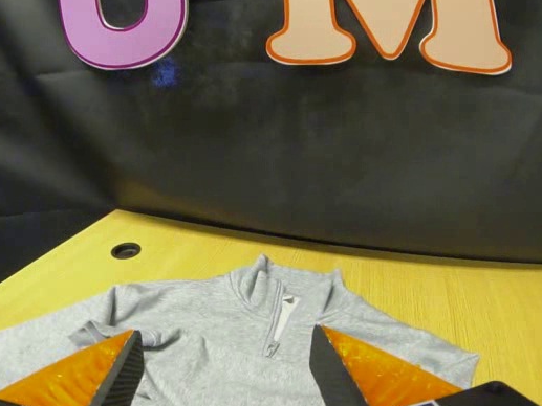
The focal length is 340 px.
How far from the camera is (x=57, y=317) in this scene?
36.6 cm

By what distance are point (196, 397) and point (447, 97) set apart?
1.708 ft

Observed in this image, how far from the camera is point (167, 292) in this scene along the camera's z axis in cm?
43.9

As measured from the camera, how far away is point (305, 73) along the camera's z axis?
443mm

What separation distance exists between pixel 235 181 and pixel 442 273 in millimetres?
396

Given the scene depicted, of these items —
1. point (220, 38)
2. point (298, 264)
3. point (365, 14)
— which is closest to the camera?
point (365, 14)

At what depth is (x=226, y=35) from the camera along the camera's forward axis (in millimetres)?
431

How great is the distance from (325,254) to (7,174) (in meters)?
0.676

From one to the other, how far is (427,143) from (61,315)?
1.928 ft

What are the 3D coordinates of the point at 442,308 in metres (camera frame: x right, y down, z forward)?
(0.256, 0.172, 0.425)

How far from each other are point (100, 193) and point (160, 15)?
1.369 feet

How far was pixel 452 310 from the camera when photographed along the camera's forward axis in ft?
1.369

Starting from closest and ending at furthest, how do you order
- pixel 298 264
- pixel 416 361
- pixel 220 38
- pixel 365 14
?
pixel 416 361 < pixel 365 14 < pixel 220 38 < pixel 298 264

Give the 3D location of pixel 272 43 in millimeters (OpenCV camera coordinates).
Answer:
(8, -254, 425)

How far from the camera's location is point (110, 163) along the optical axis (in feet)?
1.910

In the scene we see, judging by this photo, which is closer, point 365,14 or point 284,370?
point 284,370

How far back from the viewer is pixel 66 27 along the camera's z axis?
0.418 m

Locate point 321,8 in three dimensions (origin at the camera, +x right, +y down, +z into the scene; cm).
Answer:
(7.8, -29.6, 38.4)

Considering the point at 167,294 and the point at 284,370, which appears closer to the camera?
the point at 284,370

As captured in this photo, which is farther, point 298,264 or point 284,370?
point 298,264

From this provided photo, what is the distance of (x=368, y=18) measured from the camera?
1.245 ft

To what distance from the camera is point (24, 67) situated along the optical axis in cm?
44.5

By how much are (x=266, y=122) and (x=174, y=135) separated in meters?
0.161
